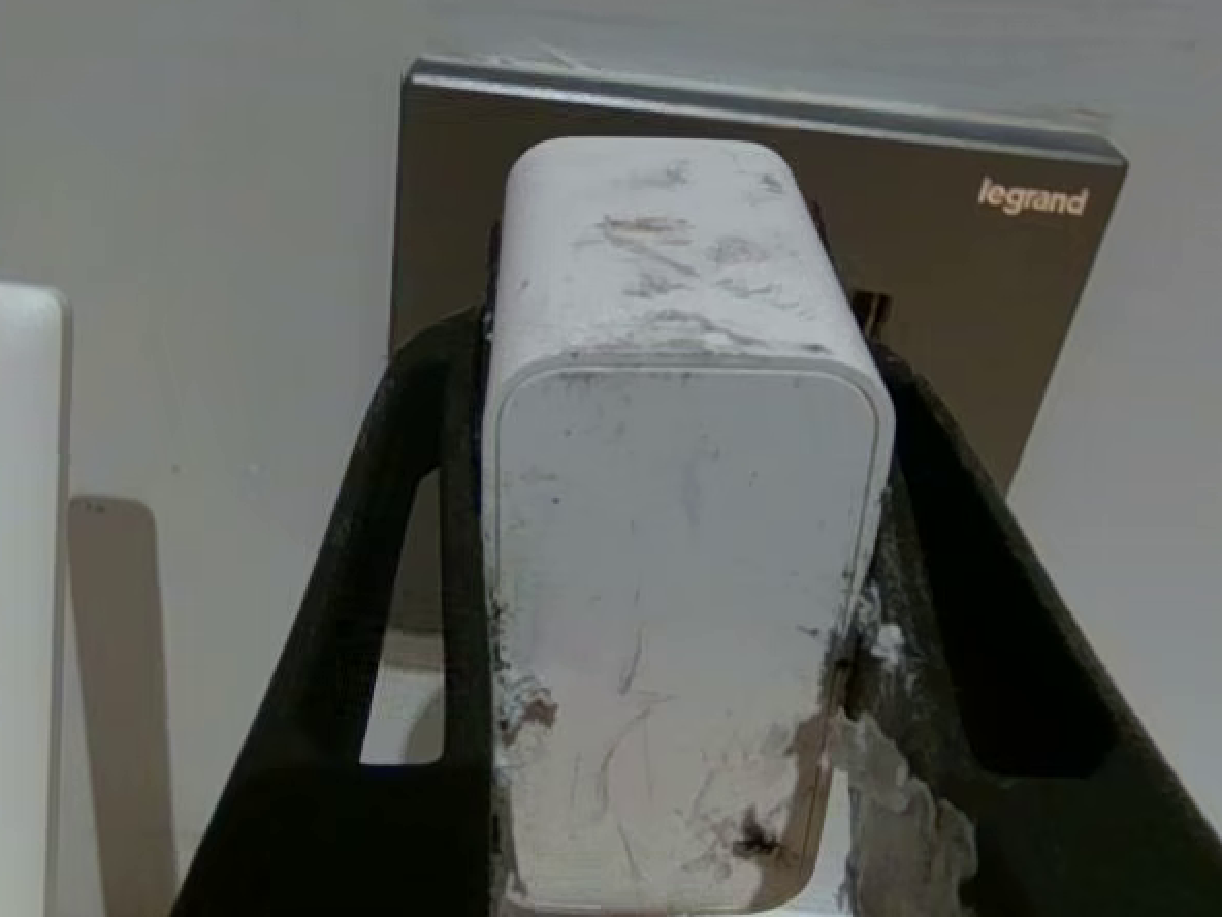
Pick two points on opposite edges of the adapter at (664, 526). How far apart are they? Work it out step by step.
True span ~ 3.0 cm
Edge pixels: (481, 526), (880, 526)
Span in the image = 880 - 481 = 399 px
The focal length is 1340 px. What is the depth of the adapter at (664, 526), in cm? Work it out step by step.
Distance from the camera = focal length * true span / span in the image = 1340 * 3.0 / 399 = 10.1 cm
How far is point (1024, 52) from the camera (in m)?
0.176
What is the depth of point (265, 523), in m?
0.222
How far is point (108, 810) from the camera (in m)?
0.259
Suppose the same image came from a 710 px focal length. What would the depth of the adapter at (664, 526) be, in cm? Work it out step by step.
Distance from the camera = focal length * true span / span in the image = 710 * 3.0 / 399 = 5.3 cm
